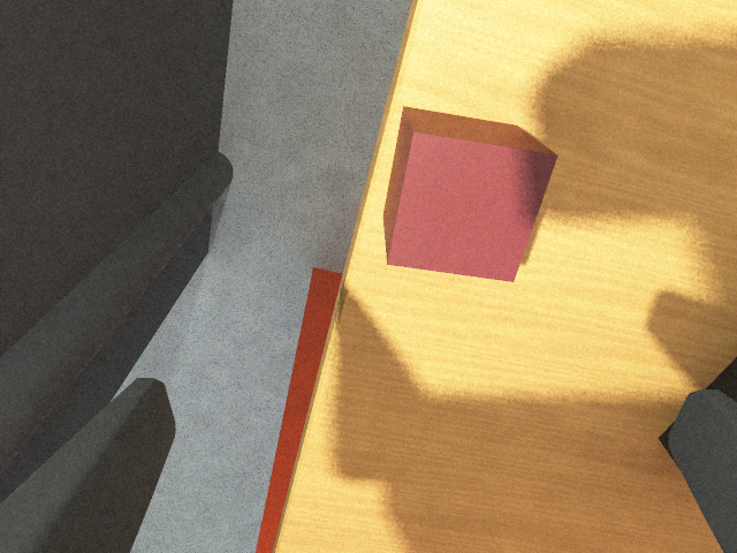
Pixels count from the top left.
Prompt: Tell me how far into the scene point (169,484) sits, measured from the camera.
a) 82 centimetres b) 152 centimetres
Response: b)

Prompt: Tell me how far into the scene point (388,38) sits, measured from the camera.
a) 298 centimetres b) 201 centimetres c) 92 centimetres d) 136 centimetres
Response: c)

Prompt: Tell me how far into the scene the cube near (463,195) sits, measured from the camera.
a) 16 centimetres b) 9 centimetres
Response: a)

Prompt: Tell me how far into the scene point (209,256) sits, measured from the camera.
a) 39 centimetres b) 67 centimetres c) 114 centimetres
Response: c)

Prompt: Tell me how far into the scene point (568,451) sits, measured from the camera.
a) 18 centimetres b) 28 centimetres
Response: b)

